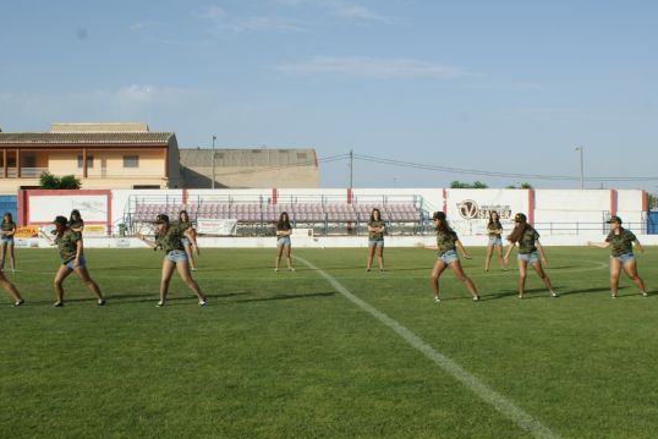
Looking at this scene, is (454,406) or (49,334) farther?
(49,334)

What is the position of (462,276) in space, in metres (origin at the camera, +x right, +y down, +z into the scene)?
(2.45, 1.05, 13.32)

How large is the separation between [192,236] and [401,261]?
12.3 metres

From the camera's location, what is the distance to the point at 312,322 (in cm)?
1119

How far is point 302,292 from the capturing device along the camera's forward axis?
15771 millimetres

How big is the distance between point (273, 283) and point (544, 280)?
670cm

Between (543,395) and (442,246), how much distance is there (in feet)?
23.3

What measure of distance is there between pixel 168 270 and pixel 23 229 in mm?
35738

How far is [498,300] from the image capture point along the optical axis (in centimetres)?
1427

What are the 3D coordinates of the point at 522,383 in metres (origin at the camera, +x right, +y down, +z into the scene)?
(1.87, 1.58, 7.03)

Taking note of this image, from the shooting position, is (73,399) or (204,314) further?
(204,314)

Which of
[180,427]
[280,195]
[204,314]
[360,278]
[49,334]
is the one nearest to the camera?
[180,427]

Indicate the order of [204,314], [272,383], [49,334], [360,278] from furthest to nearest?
1. [360,278]
2. [204,314]
3. [49,334]
4. [272,383]

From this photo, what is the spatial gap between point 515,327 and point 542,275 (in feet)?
14.2

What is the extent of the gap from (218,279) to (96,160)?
163ft

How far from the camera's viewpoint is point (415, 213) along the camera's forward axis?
187 ft

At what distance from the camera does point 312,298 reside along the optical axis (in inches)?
572

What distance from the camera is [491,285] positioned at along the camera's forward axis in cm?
1752

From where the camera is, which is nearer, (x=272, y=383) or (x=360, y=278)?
(x=272, y=383)

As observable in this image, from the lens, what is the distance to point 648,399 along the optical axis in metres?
6.47

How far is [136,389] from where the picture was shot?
6.79 meters

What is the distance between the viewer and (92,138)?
6503 cm

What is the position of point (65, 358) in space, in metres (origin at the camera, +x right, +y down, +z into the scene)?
(-3.02, 1.60, 8.24)
